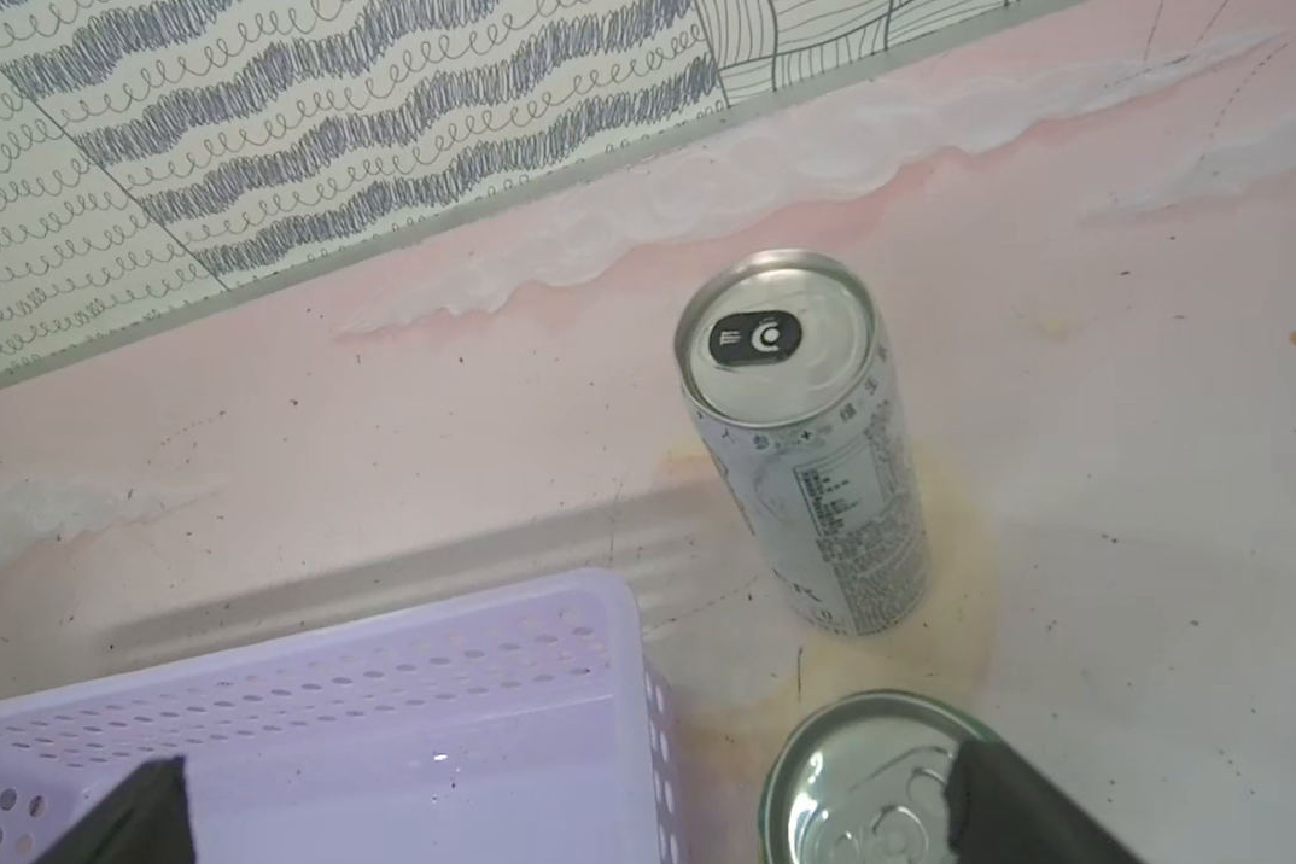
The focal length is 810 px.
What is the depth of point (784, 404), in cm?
20.5
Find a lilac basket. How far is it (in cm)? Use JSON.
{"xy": [435, 807], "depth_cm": 33.0}
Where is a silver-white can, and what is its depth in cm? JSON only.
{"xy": [781, 344], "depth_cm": 21.5}
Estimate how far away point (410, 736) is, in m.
0.350
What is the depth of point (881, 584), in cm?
26.7
